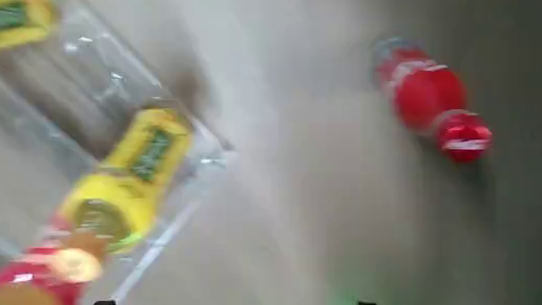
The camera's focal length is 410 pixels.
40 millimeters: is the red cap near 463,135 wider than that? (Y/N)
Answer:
N
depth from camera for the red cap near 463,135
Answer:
0.229 meters
